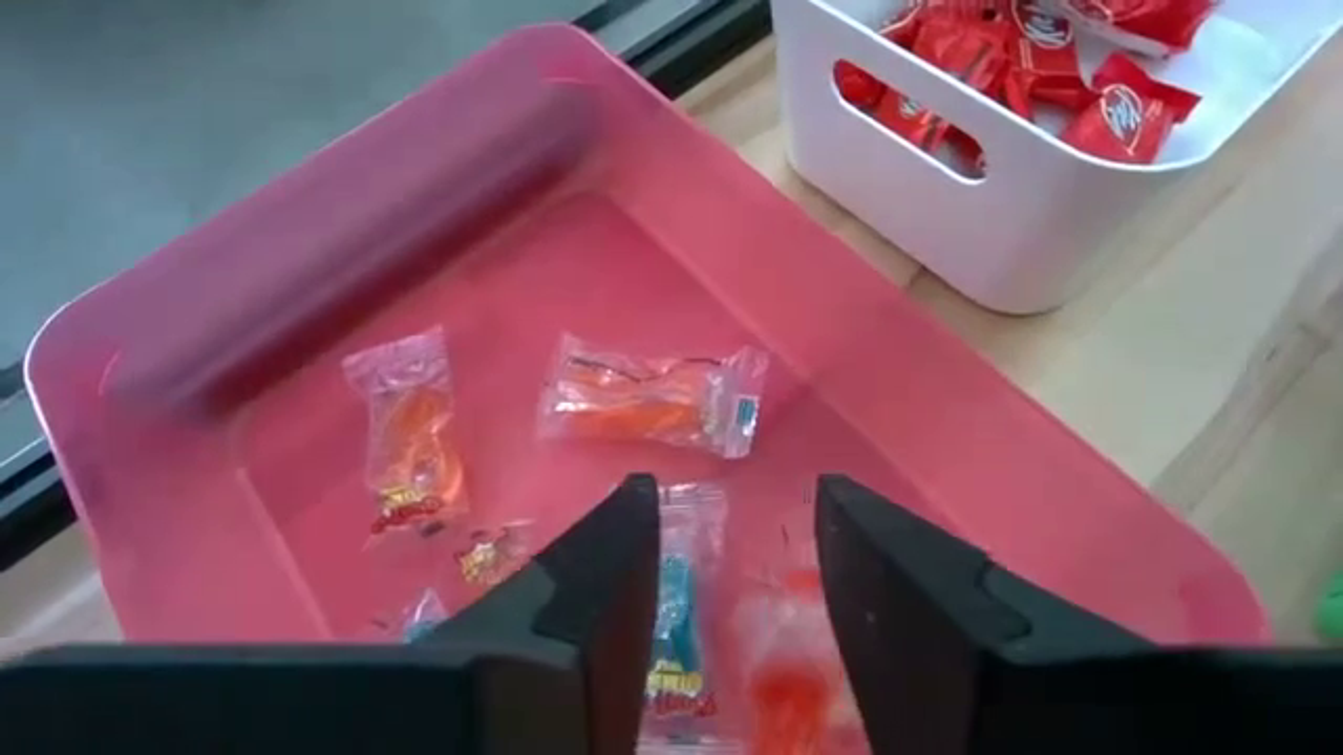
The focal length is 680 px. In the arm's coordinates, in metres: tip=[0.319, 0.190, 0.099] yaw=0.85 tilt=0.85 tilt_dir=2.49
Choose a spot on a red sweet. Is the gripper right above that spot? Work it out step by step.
Red sweet: pixel (1121, 128)
Spot straight below the gripper: (741, 611)
Offset right in the picture ≈ 0.130 m
Offset up in the picture ≈ 0.140 m
Picture right, in the arm's axes = (cos(yaw), sin(yaw)) = (cos(0.85), sin(0.85)) = (0.660, 0.751)
Picture up, in the arm's axes = (-sin(yaw), cos(yaw)) = (-0.751, 0.660)
Move = offset right × picture right + offset up × picture up = 0.130 × (0.660, 0.751) + 0.140 × (-0.751, 0.660) = (-0.019, 0.190) m
Goal = tip + move = (0.319, 0.190) + (-0.019, 0.190) = (0.300, 0.380) m
Distance to move = √((-0.019)² + 0.190²) = 0.191 m
Lined up (within 0.02 m)? 0.191 ≥ 0.02, so no
